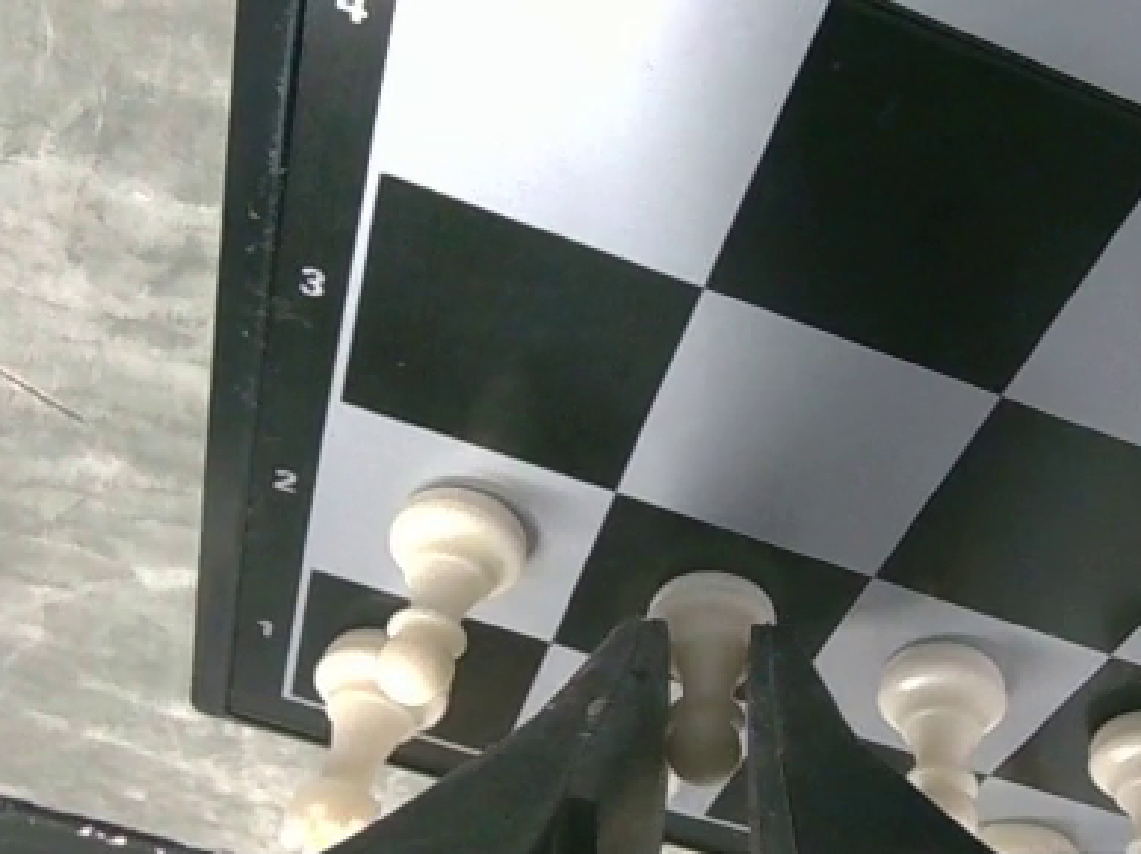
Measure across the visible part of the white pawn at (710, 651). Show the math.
Physical size: about 2.5 cm
Edges: (710, 571), (710, 784)
Size in the image = 784 - 571 = 213 px
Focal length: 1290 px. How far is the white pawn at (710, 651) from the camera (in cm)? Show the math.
Depth = focal length * physical size / size in the image = 1290 * 2.5 / 213 = 15.1 cm
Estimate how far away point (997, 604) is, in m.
0.152
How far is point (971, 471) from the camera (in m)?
0.137
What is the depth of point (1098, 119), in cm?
10.6
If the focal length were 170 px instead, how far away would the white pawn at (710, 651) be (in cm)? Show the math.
Depth = focal length * physical size / size in the image = 170 * 2.5 / 213 = 2.0 cm
